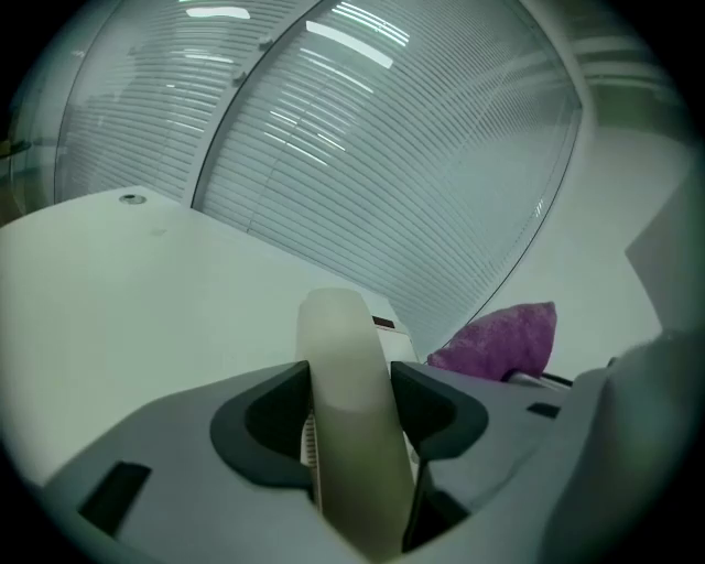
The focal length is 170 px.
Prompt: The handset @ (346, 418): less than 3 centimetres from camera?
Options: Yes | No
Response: No

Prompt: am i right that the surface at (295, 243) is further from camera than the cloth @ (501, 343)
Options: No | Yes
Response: Yes

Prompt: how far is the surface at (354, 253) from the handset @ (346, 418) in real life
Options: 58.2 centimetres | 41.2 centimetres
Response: 41.2 centimetres

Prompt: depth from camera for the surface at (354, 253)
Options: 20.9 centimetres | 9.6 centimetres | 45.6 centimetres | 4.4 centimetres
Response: 45.6 centimetres

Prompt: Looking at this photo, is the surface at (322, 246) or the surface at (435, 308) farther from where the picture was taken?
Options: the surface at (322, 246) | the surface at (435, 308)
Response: the surface at (435, 308)

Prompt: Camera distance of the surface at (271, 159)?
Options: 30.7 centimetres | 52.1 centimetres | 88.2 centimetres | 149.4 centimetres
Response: 30.7 centimetres

